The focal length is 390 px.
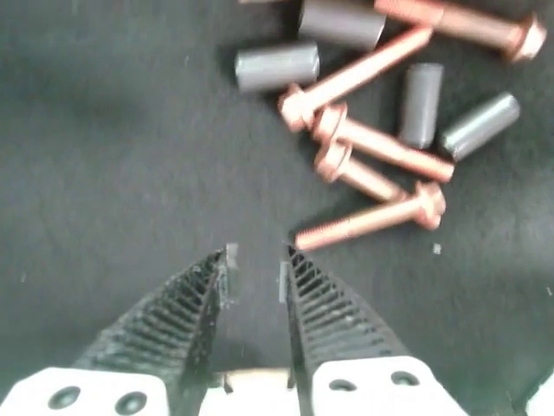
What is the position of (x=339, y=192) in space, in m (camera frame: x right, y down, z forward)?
(0.030, -0.007, 0.192)

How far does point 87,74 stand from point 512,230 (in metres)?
0.217

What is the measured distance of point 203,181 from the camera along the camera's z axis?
0.617 ft

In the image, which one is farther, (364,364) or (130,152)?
(130,152)

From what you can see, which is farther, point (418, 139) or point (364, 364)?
point (418, 139)

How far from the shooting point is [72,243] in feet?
0.636

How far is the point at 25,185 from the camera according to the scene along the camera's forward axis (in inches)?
7.33

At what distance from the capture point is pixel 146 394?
71mm

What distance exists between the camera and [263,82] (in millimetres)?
170

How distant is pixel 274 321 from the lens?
20.9 cm

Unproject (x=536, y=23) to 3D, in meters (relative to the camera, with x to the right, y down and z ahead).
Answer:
(0.114, -0.081, 0.171)

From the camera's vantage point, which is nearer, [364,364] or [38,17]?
[364,364]

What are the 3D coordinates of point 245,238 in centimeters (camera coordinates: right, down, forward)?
(-1.7, 1.6, 19.7)

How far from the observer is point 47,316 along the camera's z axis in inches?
7.99

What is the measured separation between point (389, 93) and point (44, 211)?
0.567 feet

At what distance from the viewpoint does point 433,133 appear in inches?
7.26

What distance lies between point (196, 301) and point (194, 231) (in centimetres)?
9.3

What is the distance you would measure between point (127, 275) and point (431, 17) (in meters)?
0.187

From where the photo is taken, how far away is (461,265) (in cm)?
20.4

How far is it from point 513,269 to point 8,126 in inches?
10.14

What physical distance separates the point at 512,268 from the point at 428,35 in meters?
0.125
